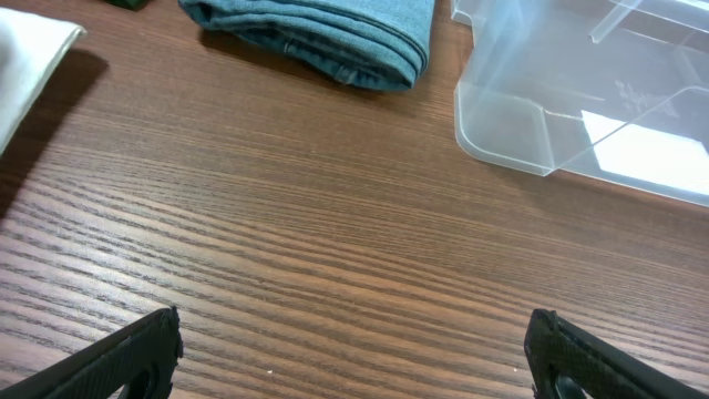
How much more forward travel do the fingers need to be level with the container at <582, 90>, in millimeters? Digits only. 134
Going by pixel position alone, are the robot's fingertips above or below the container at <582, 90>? below
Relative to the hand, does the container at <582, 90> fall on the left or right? right
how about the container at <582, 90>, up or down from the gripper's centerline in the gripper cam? up
